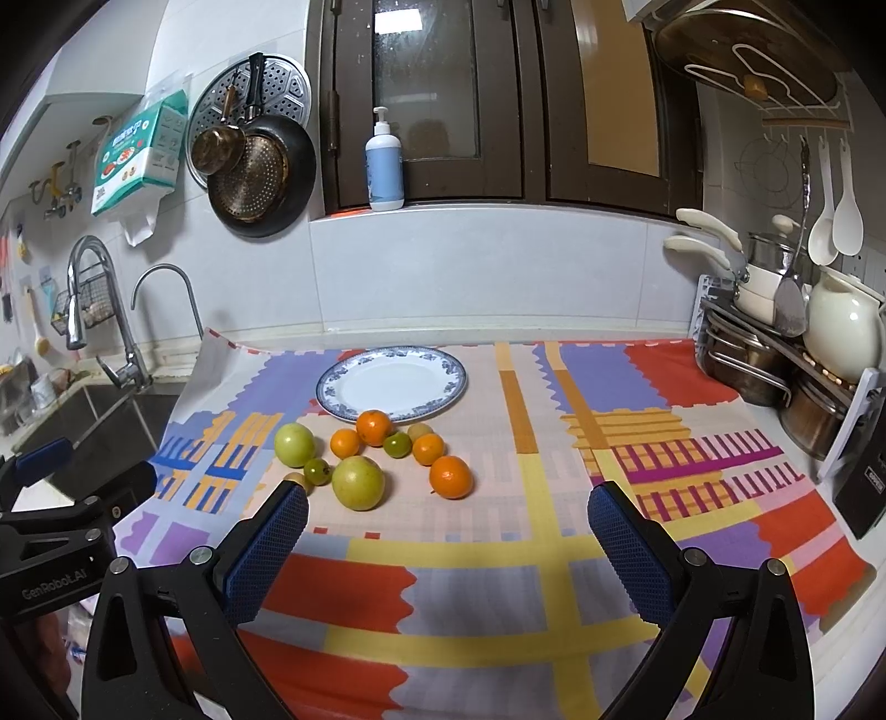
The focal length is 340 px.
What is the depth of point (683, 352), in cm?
54.1
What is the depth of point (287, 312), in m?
0.589
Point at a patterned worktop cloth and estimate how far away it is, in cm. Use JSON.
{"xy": [487, 603], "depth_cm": 21.3}
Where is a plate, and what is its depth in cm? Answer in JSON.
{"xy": [404, 381], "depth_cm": 50.7}
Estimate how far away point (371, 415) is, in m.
0.369
